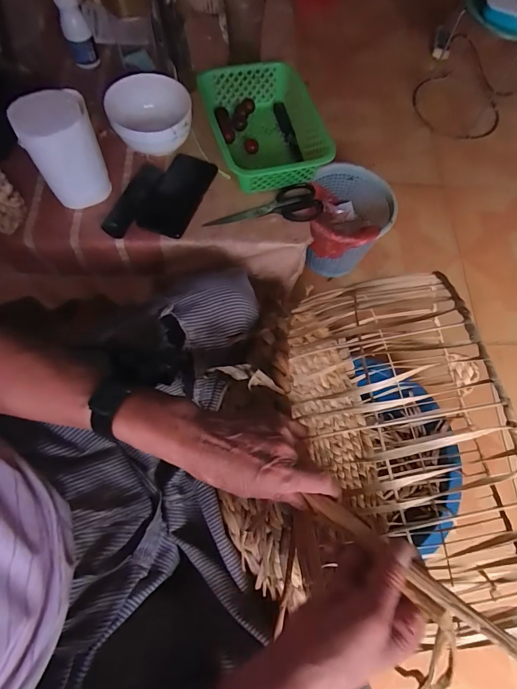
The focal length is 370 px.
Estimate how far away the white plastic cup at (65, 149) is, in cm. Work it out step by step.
Opposite edges: (40, 90), (81, 210)
Physical size ≈ 18.6 cm
Size in the image = √((81 − 40)² + (210 − 90)²) = 127 px
Depth = focal length × physical size ÷ size in the image = 370 × 18.6 ÷ 127 = 54.2 cm
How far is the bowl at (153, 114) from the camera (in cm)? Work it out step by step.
Opposite edges: (105, 112), (192, 112)
Physical size ≈ 14.7 cm
Size in the image = 192 − 105 = 87 px
Depth = focal length × physical size ÷ size in the image = 370 × 14.7 ÷ 87 = 62.5 cm
